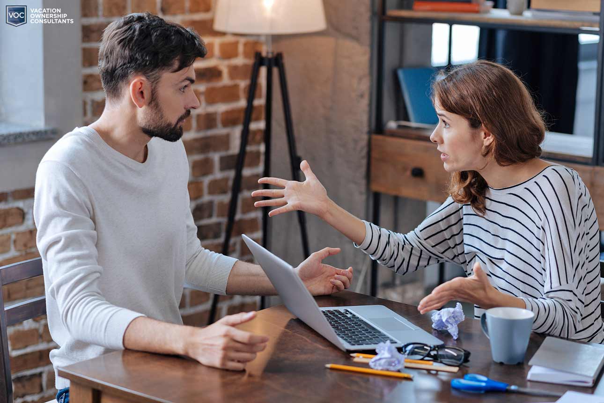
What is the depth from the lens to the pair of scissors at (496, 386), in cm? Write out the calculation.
Edges: (451, 380), (562, 394)
True size across the line of sight ~ 20.4 cm
Size in the image = sqrt((562 - 451)**2 + (394 - 380)**2) = 112 px
Focal length ~ 1520 px
Depth = focal length * true size / size in the image = 1520 * 20.4 / 112 = 276.9 cm
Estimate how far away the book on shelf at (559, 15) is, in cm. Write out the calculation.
Edges: (529, 14), (599, 18)
True size across the line of sight ~ 19.1 cm
Size in the image = sqrt((599 - 529)**2 + (18 - 14)**2) = 70 px
Depth = focal length * true size / size in the image = 1520 * 19.1 / 70 = 414.7 cm
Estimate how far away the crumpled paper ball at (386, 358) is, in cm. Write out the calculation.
Edges: (368, 362), (404, 362)
True size across the line of sight ~ 6.7 cm
Size in the image = 404 - 368 = 36 px
Depth = focal length * true size / size in the image = 1520 * 6.7 / 36 = 282.9 cm
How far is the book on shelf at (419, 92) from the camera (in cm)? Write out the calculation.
Edges: (417, 66), (417, 123)
True size across the line of sight ~ 18.0 cm
Size in the image = 123 - 66 = 57 px
Depth = focal length * true size / size in the image = 1520 * 18.0 / 57 = 480.0 cm
